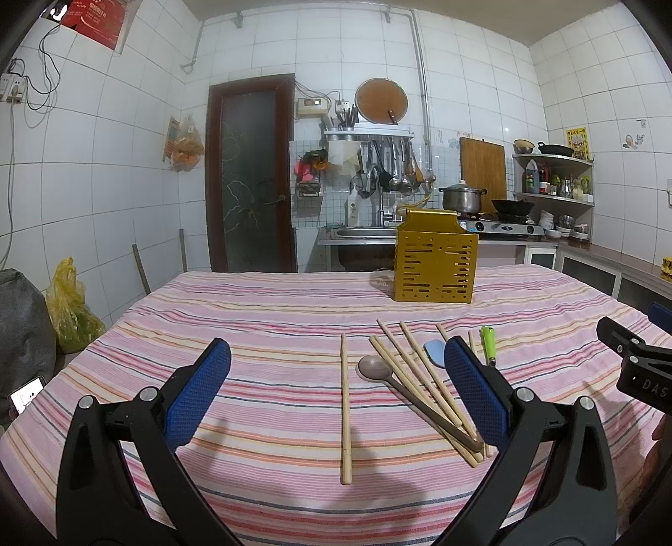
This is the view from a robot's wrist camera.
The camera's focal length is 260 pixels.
sensor-to-point at [184, 86] distance: 1.4 m
sensor-to-yellow holder @ [436, 263] distance: 0.4 m
more remote of the point at [540, 152] and the spoon @ [374, 368]: the point at [540, 152]
3D distance between the point at [220, 330] and the spoon @ [374, 368]: 0.2 m
which farther the point at [286, 110] or the point at [447, 327]: the point at [286, 110]
lens-to-point at [544, 192] distance: 1.5 m
